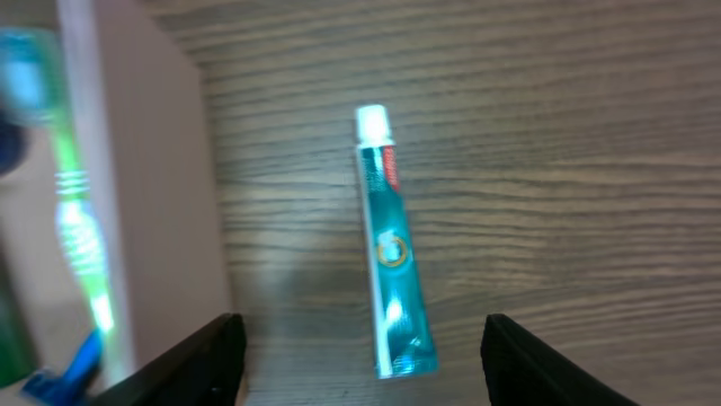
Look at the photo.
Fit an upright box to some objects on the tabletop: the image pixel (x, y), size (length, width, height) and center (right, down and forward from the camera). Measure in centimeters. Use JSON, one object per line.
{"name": "teal toothpaste tube", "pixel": [403, 341], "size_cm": [14.4, 3.0, 2.1], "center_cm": [1.4, 2.2, 19.6]}

